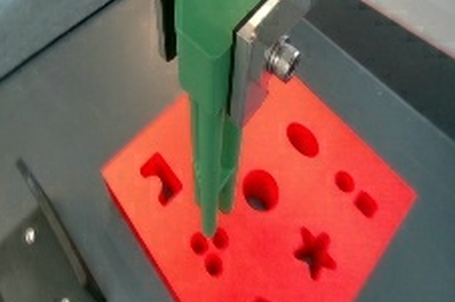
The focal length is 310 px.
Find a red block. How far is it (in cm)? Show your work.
Position in the image: (317, 211)
Opposite edges: (177, 301), (350, 129)
Span in the image = sqrt((350 - 177)^2 + (301 - 129)^2) = 244 px
Actual span: about 22.9 cm
Depth = focal length * actual span / span in the image = 310 * 22.9 / 244 = 29.1 cm
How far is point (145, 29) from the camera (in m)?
0.48
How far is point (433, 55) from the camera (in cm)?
37.2
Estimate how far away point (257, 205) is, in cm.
35.0
